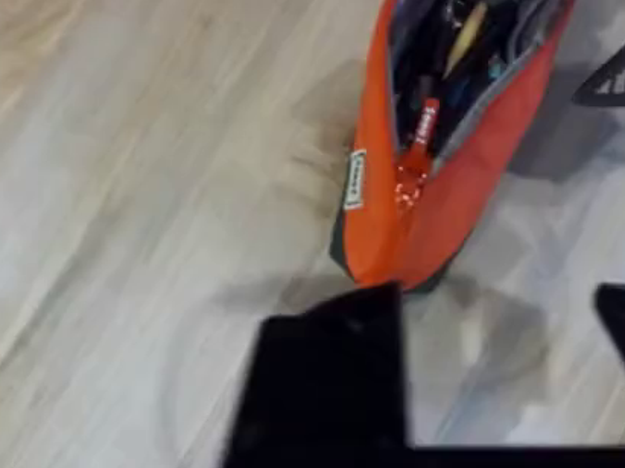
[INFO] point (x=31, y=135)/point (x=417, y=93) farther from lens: point (x=31, y=135)
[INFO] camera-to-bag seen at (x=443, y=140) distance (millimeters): 310
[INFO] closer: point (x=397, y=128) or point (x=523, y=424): point (x=397, y=128)
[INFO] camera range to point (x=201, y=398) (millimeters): 377
